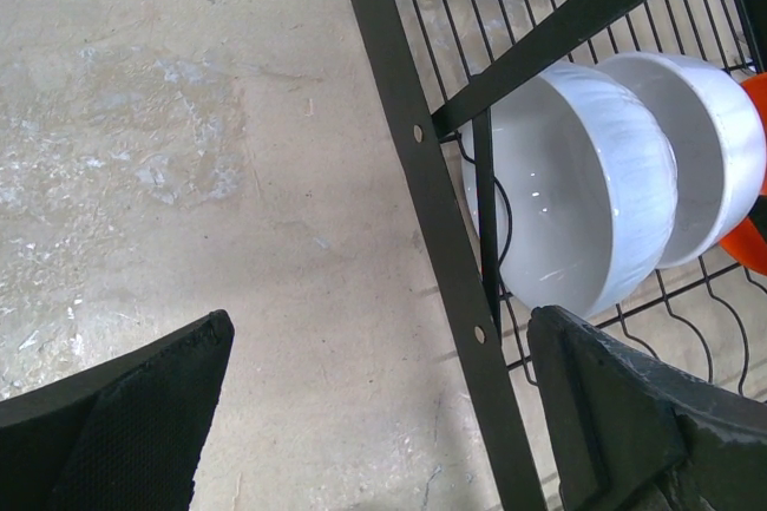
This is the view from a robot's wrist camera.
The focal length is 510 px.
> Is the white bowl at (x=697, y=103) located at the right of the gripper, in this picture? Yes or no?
Yes.
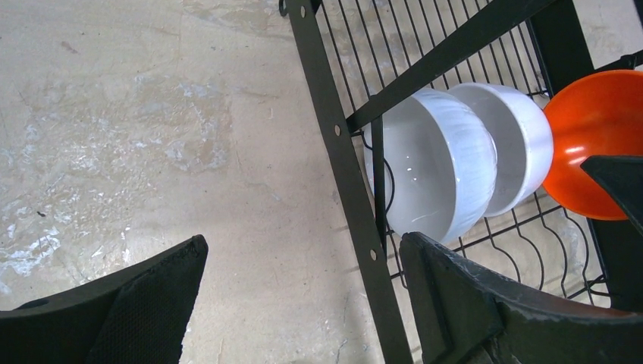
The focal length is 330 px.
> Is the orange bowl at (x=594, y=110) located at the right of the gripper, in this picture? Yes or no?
Yes.
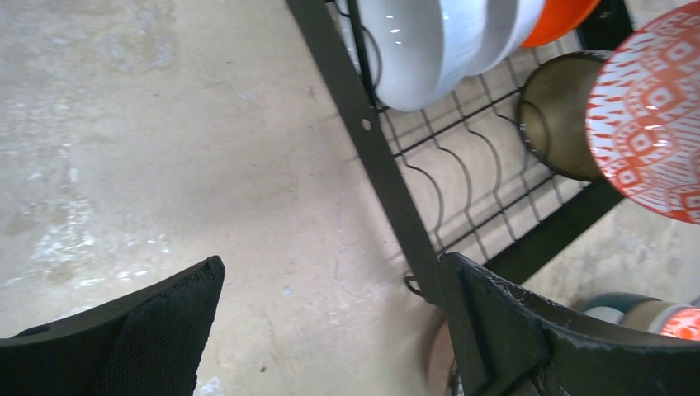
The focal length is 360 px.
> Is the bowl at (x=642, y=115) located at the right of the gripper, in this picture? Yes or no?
Yes.
